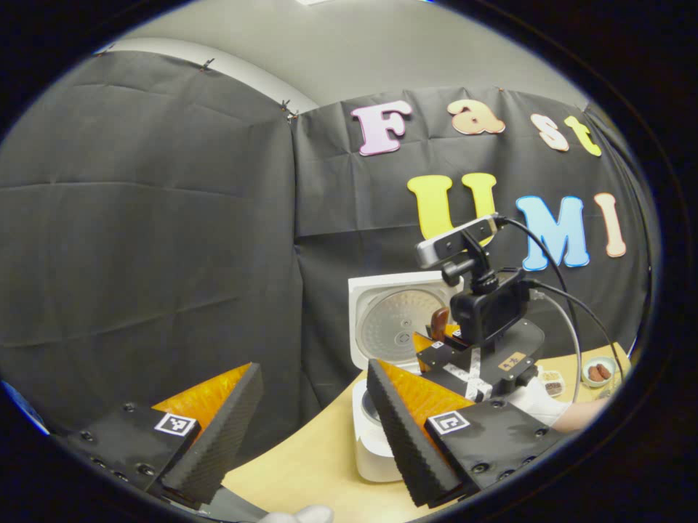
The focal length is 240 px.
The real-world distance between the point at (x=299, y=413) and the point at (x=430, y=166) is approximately 148.3 cm.
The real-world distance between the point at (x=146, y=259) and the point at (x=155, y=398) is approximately 46.7 cm.
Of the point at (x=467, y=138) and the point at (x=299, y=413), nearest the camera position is the point at (x=467, y=138).
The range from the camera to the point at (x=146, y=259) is 43.6 cm.
